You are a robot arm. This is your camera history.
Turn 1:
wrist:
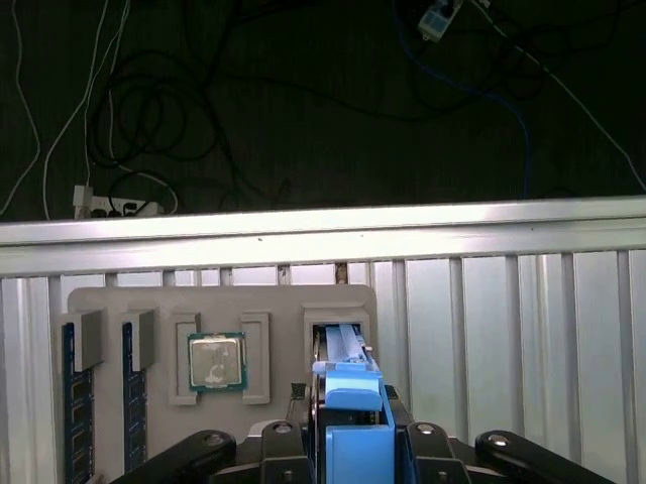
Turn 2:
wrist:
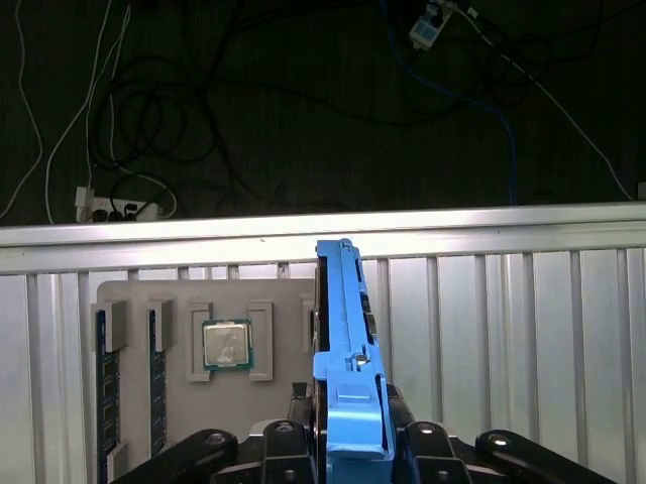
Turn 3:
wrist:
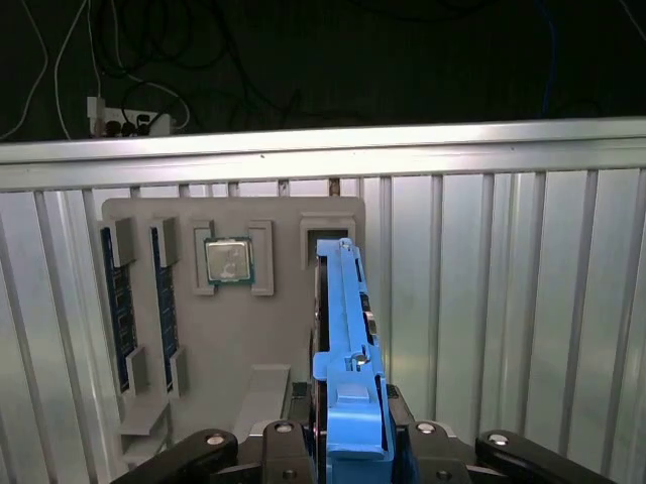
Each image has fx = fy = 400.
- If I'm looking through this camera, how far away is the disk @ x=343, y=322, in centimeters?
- 16.2 cm
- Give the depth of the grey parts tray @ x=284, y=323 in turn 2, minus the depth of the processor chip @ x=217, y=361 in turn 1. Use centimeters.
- 5.6 cm
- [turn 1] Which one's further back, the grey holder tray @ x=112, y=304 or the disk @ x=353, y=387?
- the grey holder tray
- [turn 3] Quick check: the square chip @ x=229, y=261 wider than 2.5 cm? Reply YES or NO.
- YES
